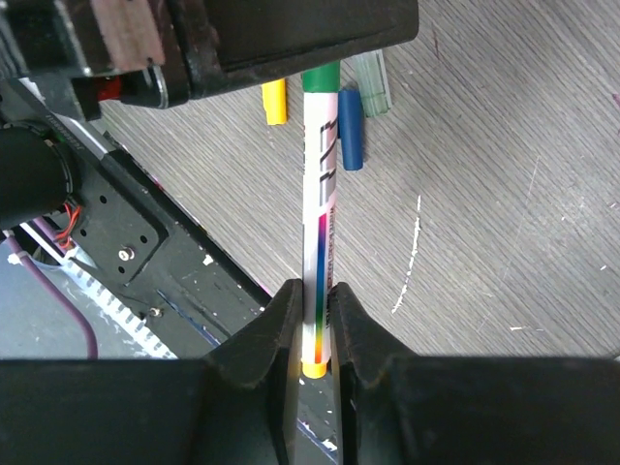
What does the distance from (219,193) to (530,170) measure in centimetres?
18.4

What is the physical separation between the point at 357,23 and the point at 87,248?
29.6 centimetres

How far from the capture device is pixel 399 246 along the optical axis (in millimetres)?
247

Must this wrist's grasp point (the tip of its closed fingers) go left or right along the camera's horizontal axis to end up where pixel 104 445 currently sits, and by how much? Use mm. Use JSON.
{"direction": "left", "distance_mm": 17}

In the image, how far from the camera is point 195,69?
7.3 centimetres

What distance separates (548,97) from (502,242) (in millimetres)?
77

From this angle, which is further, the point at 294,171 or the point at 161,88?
the point at 294,171

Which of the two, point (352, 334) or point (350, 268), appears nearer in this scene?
point (352, 334)

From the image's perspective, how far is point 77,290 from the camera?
0.36 m

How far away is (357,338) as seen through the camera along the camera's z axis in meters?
0.09

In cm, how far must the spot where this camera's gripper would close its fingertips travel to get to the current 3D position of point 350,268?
11.8

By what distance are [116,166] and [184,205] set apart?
5.7cm

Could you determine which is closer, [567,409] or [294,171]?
[567,409]

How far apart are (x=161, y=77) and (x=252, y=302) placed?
0.25m

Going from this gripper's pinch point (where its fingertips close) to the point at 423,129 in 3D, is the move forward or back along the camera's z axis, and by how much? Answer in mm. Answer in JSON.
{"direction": "forward", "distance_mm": 68}

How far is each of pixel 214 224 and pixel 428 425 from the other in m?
0.27

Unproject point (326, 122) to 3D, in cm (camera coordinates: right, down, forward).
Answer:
(0.5, -3.0, 11.6)

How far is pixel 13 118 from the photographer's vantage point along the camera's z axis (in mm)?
303

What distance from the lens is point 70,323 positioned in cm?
38.4

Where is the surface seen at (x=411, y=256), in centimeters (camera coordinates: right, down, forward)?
(6.0, 1.4, 24.7)

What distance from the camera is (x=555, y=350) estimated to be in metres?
0.24

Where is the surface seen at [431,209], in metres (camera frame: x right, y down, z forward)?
(0.068, -0.013, 0.232)

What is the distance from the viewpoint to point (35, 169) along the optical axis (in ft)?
0.90

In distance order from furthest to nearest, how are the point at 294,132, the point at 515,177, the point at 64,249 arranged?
1. the point at 64,249
2. the point at 294,132
3. the point at 515,177

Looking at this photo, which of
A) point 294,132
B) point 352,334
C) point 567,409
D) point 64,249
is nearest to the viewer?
point 567,409

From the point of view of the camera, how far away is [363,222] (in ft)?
0.82

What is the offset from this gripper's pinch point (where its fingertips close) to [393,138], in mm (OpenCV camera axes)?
(43, -71, 75)
